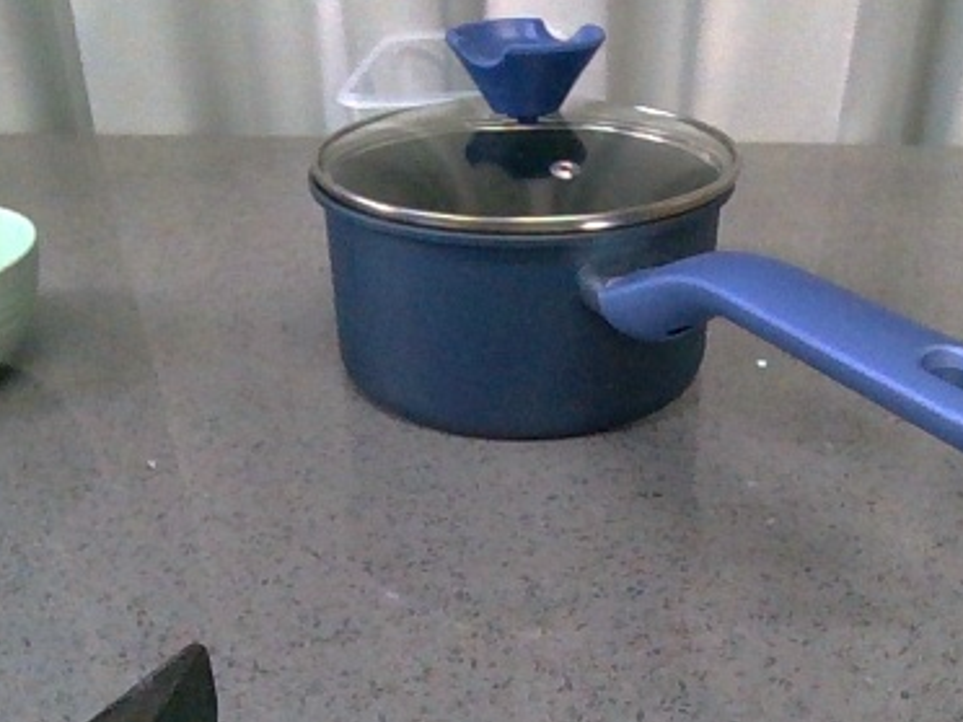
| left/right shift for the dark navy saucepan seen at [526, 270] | 1.1 cm left |
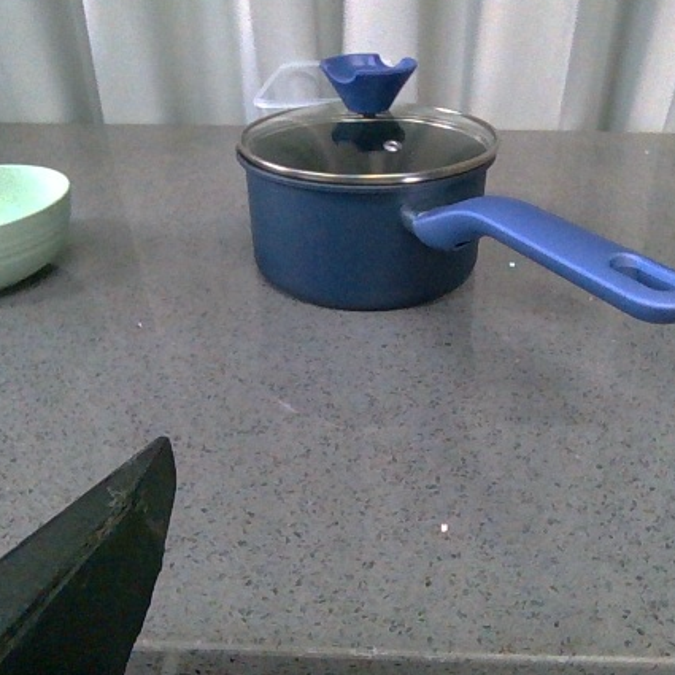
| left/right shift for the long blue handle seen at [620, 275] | 8.6 cm right |
